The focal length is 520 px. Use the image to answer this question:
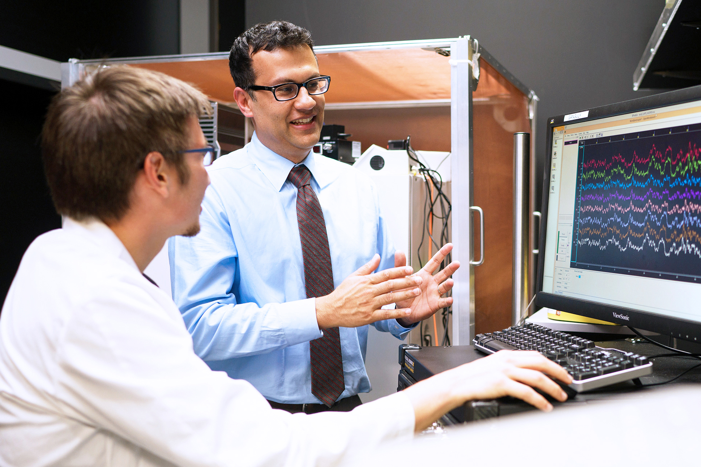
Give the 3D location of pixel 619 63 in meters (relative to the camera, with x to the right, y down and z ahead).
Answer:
(1.61, -1.02, 3.12)

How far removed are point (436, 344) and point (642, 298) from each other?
4.93ft

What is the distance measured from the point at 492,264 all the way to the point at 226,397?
1.43 metres

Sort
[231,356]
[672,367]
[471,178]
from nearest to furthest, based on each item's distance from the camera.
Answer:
1. [672,367]
2. [231,356]
3. [471,178]

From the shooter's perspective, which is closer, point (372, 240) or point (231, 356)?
point (231, 356)

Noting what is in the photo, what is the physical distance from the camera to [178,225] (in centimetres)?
81

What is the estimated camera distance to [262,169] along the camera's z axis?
148 cm

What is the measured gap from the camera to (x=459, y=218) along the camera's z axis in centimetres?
153

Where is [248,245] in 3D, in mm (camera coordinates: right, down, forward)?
(-269, 32, 1372)

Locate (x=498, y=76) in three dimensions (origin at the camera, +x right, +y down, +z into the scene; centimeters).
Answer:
(56, -59, 198)

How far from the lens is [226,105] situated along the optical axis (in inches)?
102

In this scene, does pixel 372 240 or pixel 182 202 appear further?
pixel 372 240

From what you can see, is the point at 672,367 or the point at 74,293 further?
the point at 672,367

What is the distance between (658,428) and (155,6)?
4.26m

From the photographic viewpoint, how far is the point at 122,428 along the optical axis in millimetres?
620

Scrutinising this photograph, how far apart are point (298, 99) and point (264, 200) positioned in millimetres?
296

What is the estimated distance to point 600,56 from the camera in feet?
10.3

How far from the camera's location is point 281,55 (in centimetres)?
145

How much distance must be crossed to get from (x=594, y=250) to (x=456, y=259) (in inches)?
19.9

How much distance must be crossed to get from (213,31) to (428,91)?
6.62 feet

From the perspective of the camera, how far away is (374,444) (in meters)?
0.70

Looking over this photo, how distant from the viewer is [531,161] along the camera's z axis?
101 inches

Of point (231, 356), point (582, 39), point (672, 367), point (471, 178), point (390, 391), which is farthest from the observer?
point (582, 39)
